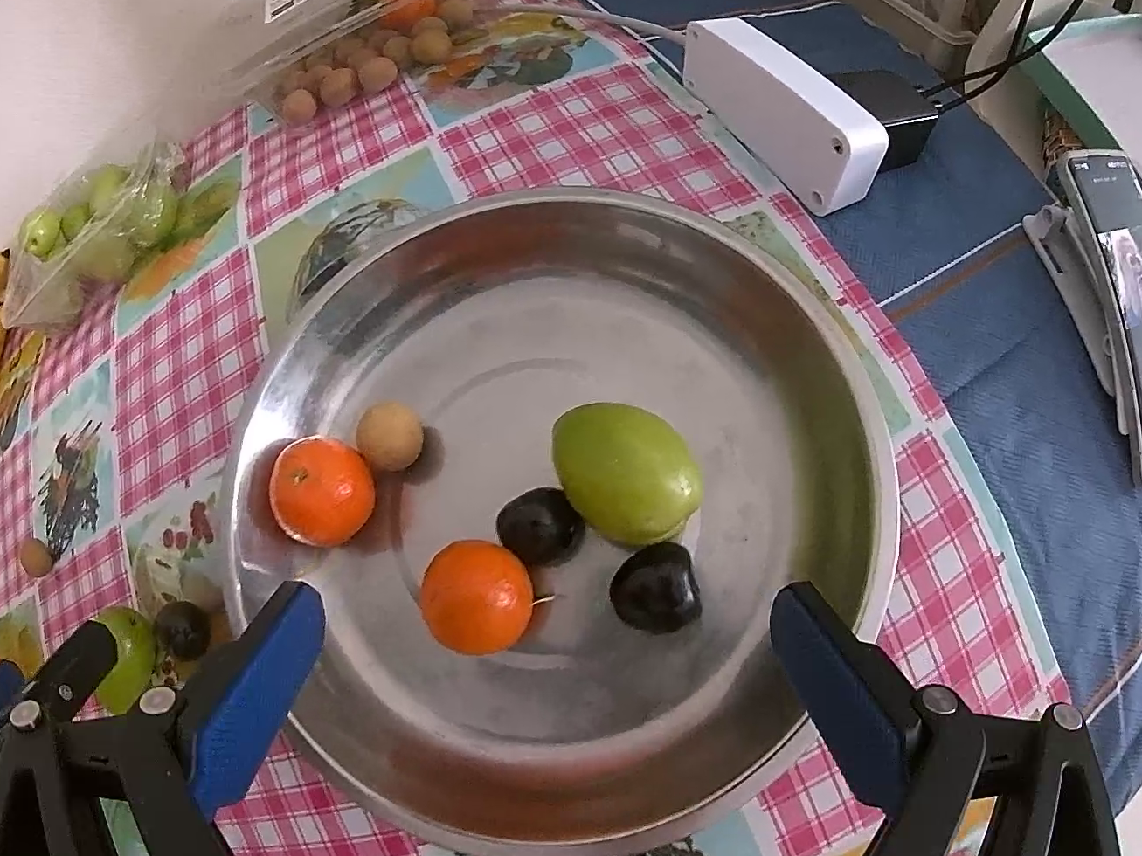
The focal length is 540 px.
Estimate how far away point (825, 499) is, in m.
0.16
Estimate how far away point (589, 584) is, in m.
0.18
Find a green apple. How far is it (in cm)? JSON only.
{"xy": [131, 674], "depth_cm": 17.4}
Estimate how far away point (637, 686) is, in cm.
16.2
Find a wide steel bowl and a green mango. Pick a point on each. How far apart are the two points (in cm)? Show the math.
Wide steel bowl: pixel (601, 737), depth ≈ 15.8 cm
Green mango: pixel (626, 469), depth ≈ 15.3 cm
Difference across the image ≈ 9.1 cm
Depth difference = 15.8 - 15.3 = 0.5 cm
Total distance = sqrt(difference across the image^2 + depth difference^2) = sqrt(9.1^2 + 0.5^2) = 9.1 cm
